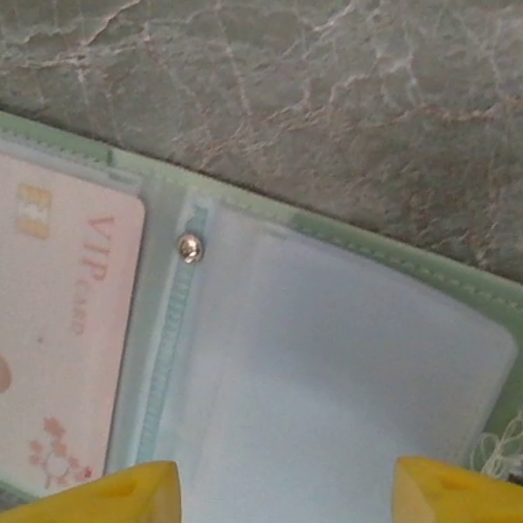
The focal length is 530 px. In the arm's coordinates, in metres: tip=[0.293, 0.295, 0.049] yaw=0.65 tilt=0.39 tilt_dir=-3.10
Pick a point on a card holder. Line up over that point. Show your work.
Card holder: pixel (313, 350)
Going straight down, the gripper lands at: (326, 406)
Gap right in the image: about -0.004 m
Gap up in the image: about 0.013 m
Image right, in the arm's axes = (cos(yaw), sin(yaw)) = (cos(0.65), sin(0.65)) = (0.796, 0.605)
Image up, in the arm's axes = (-sin(yaw), cos(yaw)) = (-0.605, 0.796)
Move = gap right * image right + gap up * image up = -0.004 * (0.796, 0.605) + 0.013 * (-0.605, 0.796) = (-0.011, 0.008) m
New position = tip + move = (0.293, 0.295) + (-0.011, 0.008) = (0.282, 0.303) m
Distance to move = sqrt((-0.011)^2 + 0.008^2) = 0.014 m
Lined up before the move (within 0.02 m)? 0.014 < 0.02, so yes
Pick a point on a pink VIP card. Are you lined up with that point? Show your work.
Pink VIP card: pixel (36, 248)
Going straight down, the gripper lands at: (326, 406)
Gap right in the image: about -0.076 m
Gap up in the image: about 0.032 m
Image right, in the arm's axes = (cos(yaw), sin(yaw)) = (cos(0.65), sin(0.65)) = (0.796, 0.605)
Image up, in the arm's axes = (-sin(yaw), cos(yaw)) = (-0.605, 0.796)
Move = gap right * image right + gap up * image up = -0.076 * (0.796, 0.605) + 0.032 * (-0.605, 0.796) = (-0.080, -0.021) m
New position = tip + move = (0.293, 0.295) + (-0.080, -0.021) = (0.213, 0.274) m
Distance to move = sqrt((-0.080)^2 + (-0.021)^2) = 0.083 m
Lined up (within 0.02 m)? 0.083 >= 0.02, so no
